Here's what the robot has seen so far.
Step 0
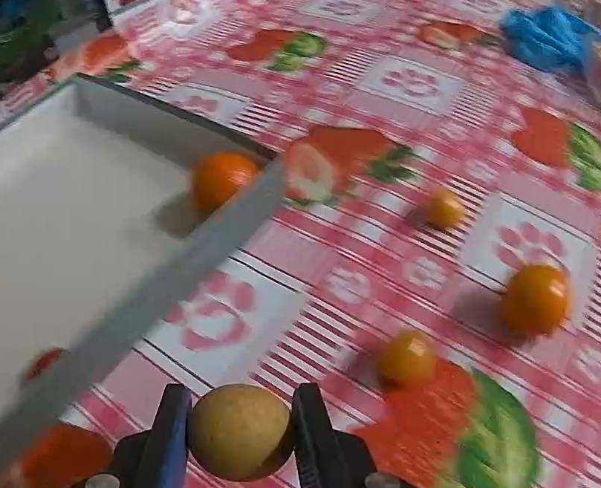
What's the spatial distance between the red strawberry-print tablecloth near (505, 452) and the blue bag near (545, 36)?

14.9 inches

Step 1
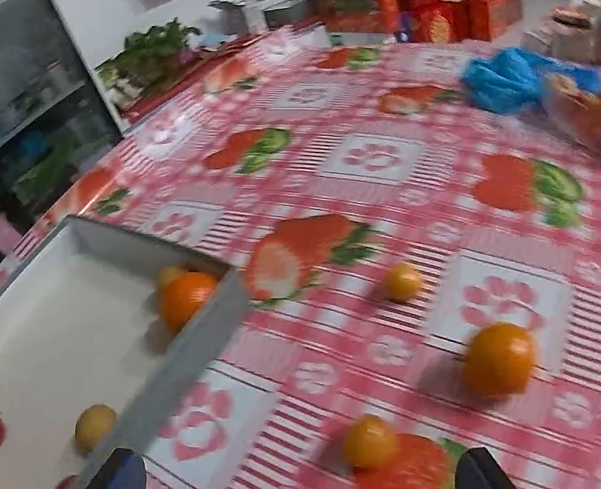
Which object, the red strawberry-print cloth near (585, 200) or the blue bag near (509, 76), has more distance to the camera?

The blue bag

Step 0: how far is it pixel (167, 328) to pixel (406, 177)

6.4 inches

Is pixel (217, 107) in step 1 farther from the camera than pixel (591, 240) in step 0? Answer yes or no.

Yes

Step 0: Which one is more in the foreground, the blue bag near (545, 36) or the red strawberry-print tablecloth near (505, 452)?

The red strawberry-print tablecloth

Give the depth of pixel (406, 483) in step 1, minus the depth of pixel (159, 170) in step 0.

-4.9 inches

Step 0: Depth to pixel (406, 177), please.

10.6 inches

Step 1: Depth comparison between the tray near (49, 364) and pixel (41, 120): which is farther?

Pixel (41, 120)

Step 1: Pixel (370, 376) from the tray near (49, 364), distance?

8.7 inches

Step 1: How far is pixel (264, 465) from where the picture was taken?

6.9 inches

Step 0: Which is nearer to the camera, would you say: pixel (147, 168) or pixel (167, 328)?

Pixel (167, 328)

